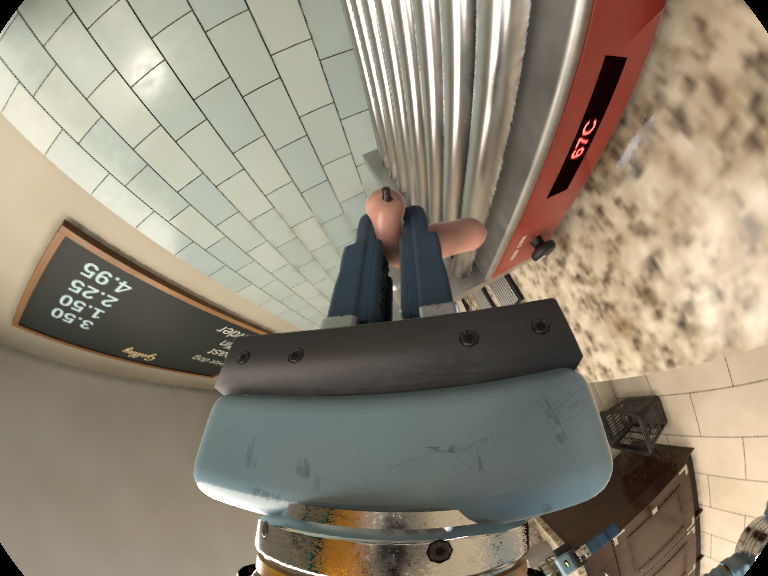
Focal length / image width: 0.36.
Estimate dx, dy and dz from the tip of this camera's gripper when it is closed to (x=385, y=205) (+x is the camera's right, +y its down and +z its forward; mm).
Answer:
(-6, -5, -34)

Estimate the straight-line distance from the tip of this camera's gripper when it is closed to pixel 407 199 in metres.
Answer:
0.282

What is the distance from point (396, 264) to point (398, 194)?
38 mm

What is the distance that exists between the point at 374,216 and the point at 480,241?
0.325ft

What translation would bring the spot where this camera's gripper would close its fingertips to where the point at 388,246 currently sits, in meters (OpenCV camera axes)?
(-0.004, 0.012, -0.024)

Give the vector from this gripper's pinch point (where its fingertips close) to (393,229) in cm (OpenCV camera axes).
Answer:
(-0.2, 0.5, -3.1)

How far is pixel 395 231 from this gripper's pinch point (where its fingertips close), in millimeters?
30

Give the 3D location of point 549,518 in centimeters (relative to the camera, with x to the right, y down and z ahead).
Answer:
(99.6, 138.8, 104.7)

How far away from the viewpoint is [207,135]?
1.322 ft

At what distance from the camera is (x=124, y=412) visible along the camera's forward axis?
0.869 m

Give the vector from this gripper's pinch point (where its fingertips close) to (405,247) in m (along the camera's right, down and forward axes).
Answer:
(0.002, 0.015, -0.038)

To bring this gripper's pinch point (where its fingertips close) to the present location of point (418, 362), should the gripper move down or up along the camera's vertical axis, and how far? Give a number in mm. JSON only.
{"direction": "down", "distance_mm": 47}

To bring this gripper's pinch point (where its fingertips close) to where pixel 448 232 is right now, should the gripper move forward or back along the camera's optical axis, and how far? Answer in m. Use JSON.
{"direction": "forward", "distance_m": 0.024}

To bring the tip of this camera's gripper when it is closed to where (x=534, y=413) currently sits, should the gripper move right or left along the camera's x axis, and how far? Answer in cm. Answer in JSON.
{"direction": "right", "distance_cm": 2.2}

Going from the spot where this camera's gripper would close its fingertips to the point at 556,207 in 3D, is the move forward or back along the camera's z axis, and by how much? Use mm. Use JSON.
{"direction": "forward", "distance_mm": 84}

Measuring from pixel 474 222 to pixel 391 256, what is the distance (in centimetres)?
8.3

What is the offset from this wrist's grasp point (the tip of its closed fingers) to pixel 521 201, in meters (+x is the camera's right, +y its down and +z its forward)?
(0.107, -0.040, 0.052)

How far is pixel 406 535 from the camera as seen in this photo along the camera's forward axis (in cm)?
3.0

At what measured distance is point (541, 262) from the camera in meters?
0.377

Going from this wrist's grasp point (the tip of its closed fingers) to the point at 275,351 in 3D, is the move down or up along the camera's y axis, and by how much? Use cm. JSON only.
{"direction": "down", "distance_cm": 4.8}
